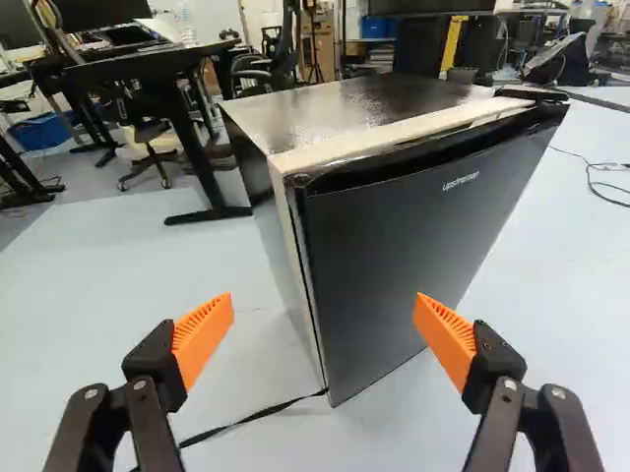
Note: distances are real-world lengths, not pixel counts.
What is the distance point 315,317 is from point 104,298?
51.66 inches

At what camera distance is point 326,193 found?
22.9 cm

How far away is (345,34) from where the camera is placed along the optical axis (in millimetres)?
4122

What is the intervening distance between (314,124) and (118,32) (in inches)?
92.25

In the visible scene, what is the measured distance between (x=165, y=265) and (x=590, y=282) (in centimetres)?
207.3

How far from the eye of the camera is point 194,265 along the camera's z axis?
1.253 metres

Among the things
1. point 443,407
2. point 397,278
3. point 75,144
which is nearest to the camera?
point 397,278

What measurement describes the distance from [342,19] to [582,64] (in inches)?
151.70

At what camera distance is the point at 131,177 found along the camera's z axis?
199.6 centimetres

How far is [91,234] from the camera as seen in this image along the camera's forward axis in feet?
5.047

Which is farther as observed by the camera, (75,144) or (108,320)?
(75,144)

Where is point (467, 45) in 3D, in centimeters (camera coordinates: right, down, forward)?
(214.5, -303.1, 347.2)

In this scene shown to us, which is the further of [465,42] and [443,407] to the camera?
[465,42]

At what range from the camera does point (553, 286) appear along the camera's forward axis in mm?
1020

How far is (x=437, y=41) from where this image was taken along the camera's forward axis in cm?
311.7

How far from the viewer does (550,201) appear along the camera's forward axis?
1.475m

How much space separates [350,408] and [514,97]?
2.872 feet

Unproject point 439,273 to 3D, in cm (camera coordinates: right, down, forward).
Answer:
(23.9, 5.9, 49.1)

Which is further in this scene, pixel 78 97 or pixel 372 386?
pixel 78 97

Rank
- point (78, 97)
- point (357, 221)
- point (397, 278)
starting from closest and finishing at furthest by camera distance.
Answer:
1. point (357, 221)
2. point (397, 278)
3. point (78, 97)

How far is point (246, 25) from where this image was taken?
3.762m

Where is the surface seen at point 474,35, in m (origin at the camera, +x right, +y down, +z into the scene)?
(2.195, -3.084, 3.349)

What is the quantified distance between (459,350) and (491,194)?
366mm
